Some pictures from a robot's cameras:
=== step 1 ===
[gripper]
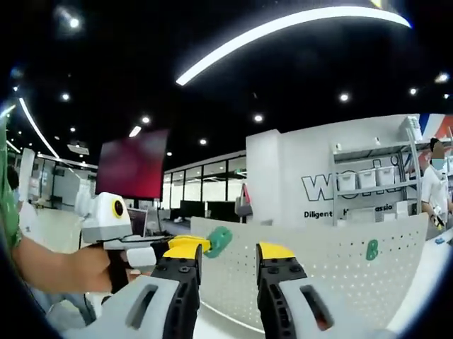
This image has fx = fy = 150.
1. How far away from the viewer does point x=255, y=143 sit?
From the look of it, point x=255, y=143 is 294 cm from the camera.
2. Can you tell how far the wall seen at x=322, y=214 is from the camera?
Looking through the camera, the wall seen at x=322, y=214 is about 215 cm away.
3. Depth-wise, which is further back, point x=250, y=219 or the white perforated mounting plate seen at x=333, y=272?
Of the pair point x=250, y=219 and the white perforated mounting plate seen at x=333, y=272, the one farther out is point x=250, y=219.
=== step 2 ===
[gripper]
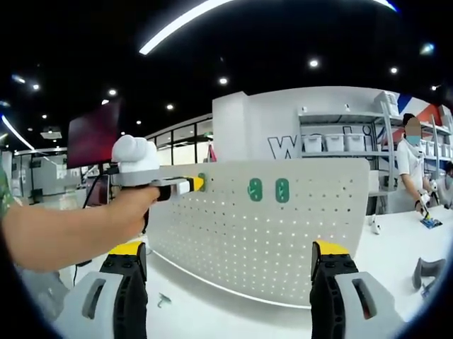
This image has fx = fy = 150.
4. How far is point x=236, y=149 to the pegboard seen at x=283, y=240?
The distance of point x=236, y=149 from the pegboard seen at x=283, y=240 is about 251 cm.
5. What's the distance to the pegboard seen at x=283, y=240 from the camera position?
The depth of the pegboard seen at x=283, y=240 is 26 cm.
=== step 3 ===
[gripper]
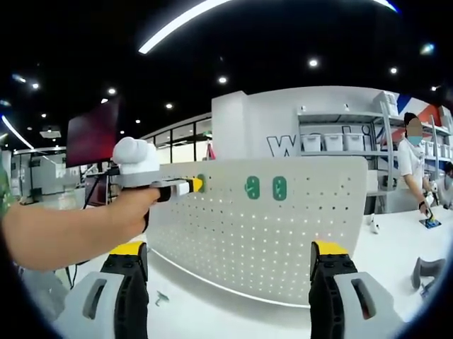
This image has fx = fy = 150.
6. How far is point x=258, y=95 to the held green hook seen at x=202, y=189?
Point x=258, y=95 and the held green hook seen at x=202, y=189 are 289 cm apart.
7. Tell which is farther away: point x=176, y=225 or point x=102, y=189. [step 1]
Out of point x=176, y=225 and point x=102, y=189, the one further from the camera is point x=176, y=225.
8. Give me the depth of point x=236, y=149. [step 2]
Measured from the camera, point x=236, y=149 is 270 cm away.
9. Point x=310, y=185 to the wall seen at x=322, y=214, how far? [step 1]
Point x=310, y=185 and the wall seen at x=322, y=214 are 56 cm apart.
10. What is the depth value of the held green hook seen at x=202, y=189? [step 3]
Measured from the camera, the held green hook seen at x=202, y=189 is 35 cm away.
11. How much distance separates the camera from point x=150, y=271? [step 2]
From the look of it, point x=150, y=271 is 40 cm from the camera.
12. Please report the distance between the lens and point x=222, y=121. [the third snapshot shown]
The distance between the camera and point x=222, y=121 comes out to 280 cm.
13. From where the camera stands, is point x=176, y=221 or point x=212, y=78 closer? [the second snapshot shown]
Of the two, point x=176, y=221 and point x=212, y=78, the one nearest the camera is point x=176, y=221.
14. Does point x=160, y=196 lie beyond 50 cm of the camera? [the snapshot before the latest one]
No.
